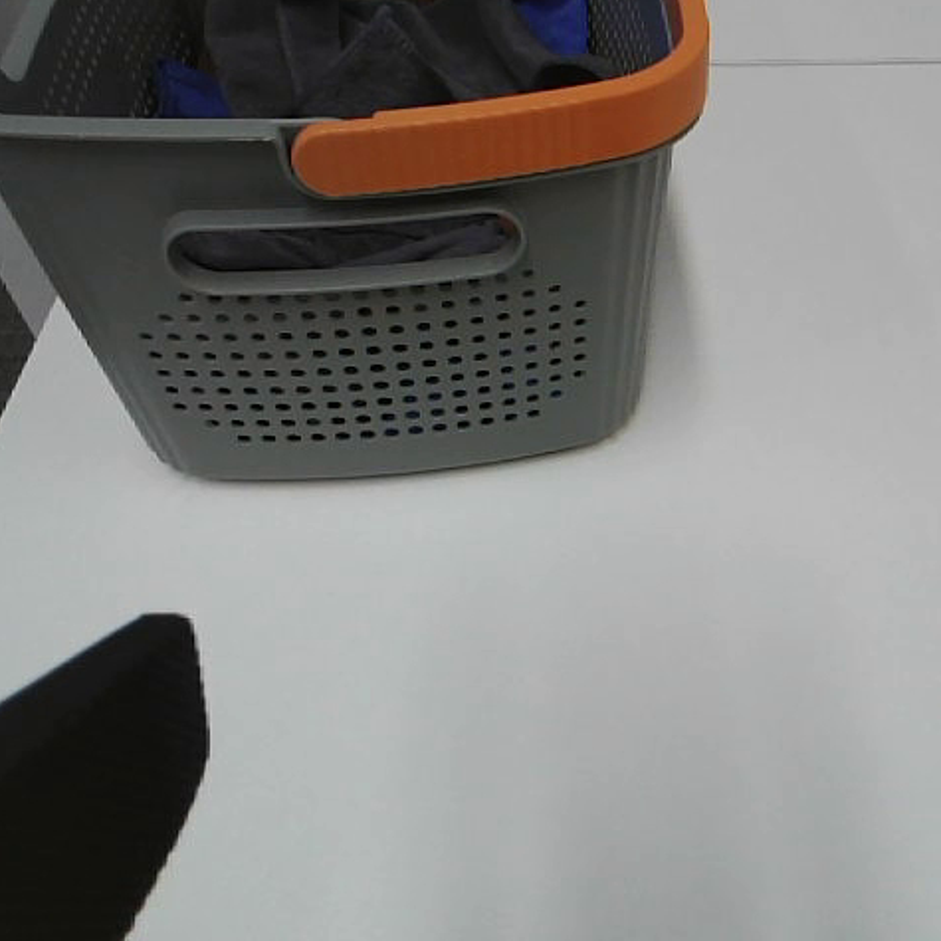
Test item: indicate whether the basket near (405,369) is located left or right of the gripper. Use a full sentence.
In this image, the basket near (405,369) sits on the gripper's left.
